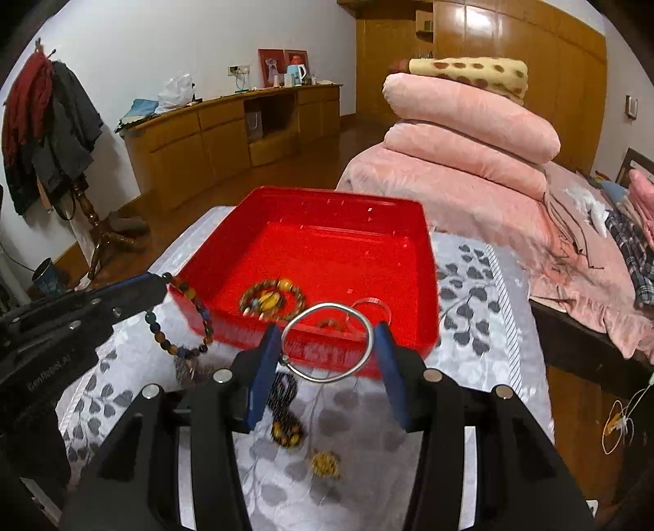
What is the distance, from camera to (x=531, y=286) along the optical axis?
568 mm

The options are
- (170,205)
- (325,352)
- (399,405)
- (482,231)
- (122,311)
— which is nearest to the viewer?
(399,405)

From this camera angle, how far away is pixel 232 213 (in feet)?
1.01

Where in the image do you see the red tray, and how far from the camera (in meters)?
(285, 204), 0.374 meters

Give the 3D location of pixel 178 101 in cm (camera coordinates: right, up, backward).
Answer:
(-94.0, 104.4, -110.2)

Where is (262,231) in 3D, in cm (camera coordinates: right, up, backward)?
(-10.5, 5.8, -38.9)

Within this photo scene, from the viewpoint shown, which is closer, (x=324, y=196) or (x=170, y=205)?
(x=324, y=196)

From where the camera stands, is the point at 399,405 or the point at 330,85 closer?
the point at 399,405

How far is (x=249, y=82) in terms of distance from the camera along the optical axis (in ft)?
5.87

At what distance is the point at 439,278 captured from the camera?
30.8 cm

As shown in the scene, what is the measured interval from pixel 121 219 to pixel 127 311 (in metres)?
1.64

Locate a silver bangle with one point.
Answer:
[329,342]

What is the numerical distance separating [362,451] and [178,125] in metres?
1.67

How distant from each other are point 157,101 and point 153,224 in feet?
2.91

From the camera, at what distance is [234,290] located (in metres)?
0.30

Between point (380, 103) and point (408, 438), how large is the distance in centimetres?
399.2

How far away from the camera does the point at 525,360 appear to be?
0.21m

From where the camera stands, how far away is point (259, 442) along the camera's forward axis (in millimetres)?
170

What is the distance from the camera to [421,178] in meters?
0.69
